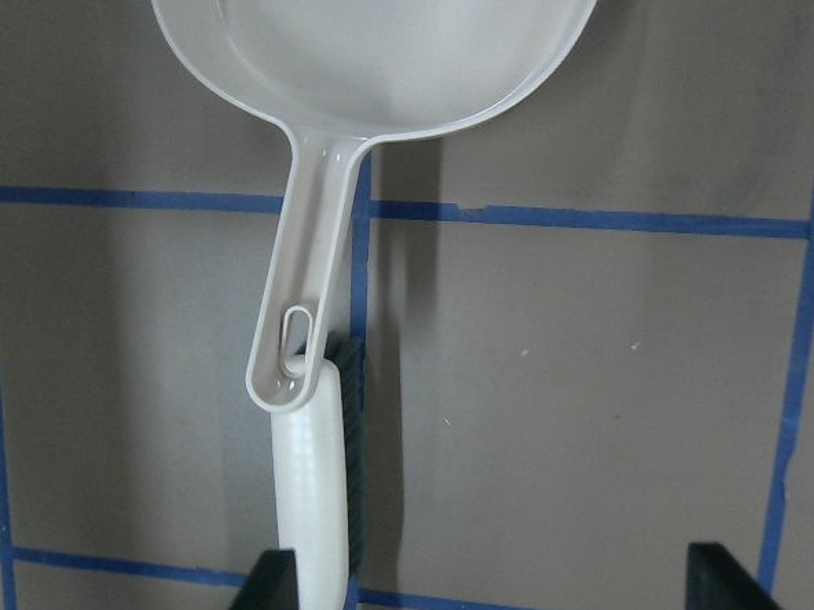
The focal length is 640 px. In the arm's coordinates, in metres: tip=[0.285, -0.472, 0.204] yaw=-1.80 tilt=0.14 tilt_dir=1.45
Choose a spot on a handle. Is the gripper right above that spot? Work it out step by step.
Handle: pixel (319, 195)
Where the gripper would land: (514, 392)
Offset right in the image ≈ -0.087 m
Offset up in the image ≈ 0.106 m
Image right, in the arm's axes = (cos(yaw), sin(yaw)) = (cos(-1.80), sin(-1.80)) = (-0.227, -0.974)
Image up, in the arm's axes = (-sin(yaw), cos(yaw)) = (0.974, -0.227)
Move = offset right * image right + offset up * image up = -0.087 * (-0.227, -0.974) + 0.106 * (0.974, -0.227) = (0.123, 0.061) m
New position = tip + move = (0.285, -0.472) + (0.123, 0.061) = (0.408, -0.411) m
Length of the move = sqrt(0.123^2 + 0.061^2) = 0.137 m
Lined up (within 0.02 m)? 0.137 >= 0.02, so no
